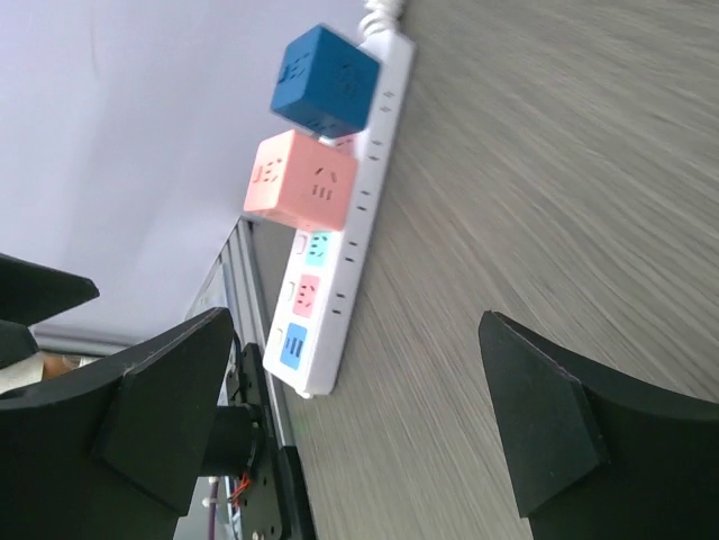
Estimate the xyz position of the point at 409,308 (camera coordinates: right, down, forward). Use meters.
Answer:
(0.033, 0.027, 0.299)

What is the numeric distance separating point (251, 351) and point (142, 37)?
0.331 m

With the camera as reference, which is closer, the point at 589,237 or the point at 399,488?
the point at 589,237

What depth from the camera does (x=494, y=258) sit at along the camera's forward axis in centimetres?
25.1

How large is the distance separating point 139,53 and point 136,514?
0.472 meters

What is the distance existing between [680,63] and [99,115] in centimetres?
50.8

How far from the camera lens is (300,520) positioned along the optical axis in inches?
13.31

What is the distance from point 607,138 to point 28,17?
1.592 feet

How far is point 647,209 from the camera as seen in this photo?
19.0 cm

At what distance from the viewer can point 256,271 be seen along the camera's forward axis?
0.534 meters

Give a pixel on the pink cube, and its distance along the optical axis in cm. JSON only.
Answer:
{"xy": [302, 174], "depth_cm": 31.5}

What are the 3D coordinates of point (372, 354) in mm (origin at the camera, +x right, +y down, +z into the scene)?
(8, 62, 319)

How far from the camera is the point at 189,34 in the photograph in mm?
437

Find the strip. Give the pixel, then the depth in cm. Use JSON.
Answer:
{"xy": [331, 270], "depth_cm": 33.8}

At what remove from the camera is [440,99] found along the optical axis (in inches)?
12.73

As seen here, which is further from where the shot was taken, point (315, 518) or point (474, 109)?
point (315, 518)

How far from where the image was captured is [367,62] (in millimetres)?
340

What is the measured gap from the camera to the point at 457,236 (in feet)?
0.911

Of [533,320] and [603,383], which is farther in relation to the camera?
[533,320]

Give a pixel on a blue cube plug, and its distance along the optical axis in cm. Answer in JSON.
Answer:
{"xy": [326, 81], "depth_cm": 32.1}
